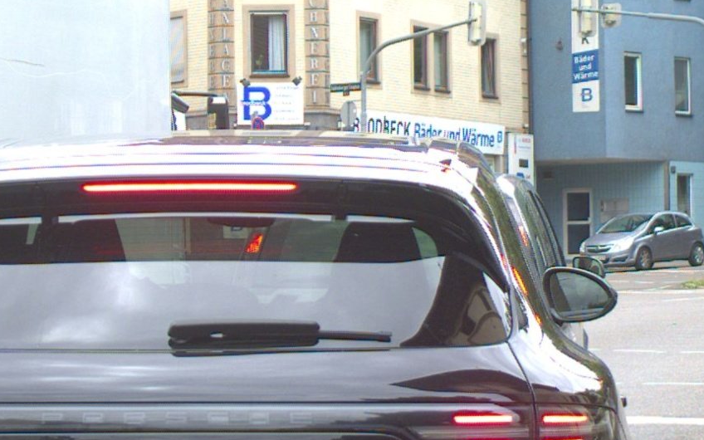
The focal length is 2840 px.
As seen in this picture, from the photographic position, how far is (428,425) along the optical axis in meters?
5.66

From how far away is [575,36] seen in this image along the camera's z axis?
7883 cm

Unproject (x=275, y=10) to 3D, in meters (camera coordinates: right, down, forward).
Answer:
(-1.86, -5.05, 69.03)

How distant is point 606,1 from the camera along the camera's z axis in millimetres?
78455

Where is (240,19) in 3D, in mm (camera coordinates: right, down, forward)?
(-2710, -4820, 68937)

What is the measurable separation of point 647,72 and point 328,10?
12.8 m

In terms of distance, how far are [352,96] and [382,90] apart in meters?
1.60

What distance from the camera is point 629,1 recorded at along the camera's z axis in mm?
78072

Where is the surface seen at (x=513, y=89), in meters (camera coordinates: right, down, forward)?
(4.38, -3.52, 77.48)

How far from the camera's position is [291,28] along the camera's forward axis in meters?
74.3

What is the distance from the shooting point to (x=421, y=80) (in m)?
72.4

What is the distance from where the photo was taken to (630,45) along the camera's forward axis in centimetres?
7804

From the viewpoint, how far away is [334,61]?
227ft

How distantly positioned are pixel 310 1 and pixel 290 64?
5.35 metres

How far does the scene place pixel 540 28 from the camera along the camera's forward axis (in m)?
78.3

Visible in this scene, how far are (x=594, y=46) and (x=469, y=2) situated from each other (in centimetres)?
529
